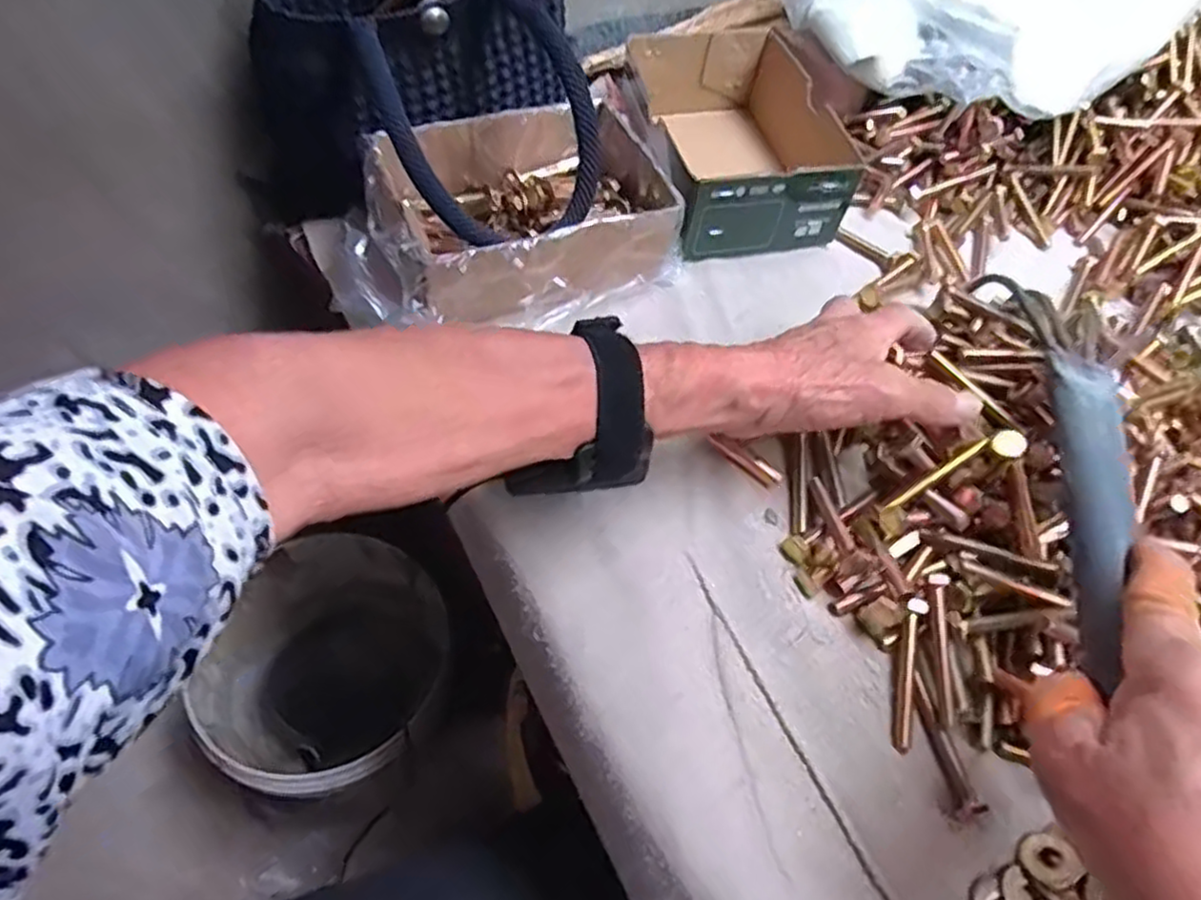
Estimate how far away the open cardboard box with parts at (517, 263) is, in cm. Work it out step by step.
Opposite edges: (371, 234), (671, 182)
Physical size ≈ 19.0 cm
Apparent size = √((671 − 371)² + (234 − 182)²) = 304 px
Focal length ≈ 720 px
Distance = focal length × physical size / apparent size = 720 × 19.0 / 304 = 45.0 cm
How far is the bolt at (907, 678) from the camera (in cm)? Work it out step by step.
Opposite edges: (908, 602), (898, 752)
Physical size ≈ 6.8 cm
Apparent size = √((908 − 898)² + (752 − 602)²) = 150 px
Distance = focal length × physical size / apparent size = 720 × 6.8 / 150 = 32.6 cm
